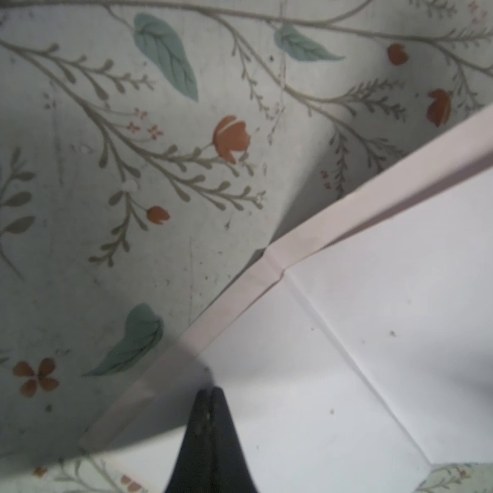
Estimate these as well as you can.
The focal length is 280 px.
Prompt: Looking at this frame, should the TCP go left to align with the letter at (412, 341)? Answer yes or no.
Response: No

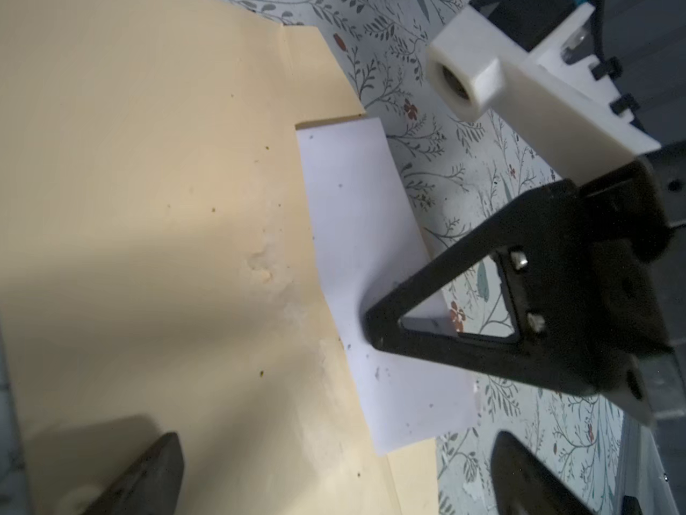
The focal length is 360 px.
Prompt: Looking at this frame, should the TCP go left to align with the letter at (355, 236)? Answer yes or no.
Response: No

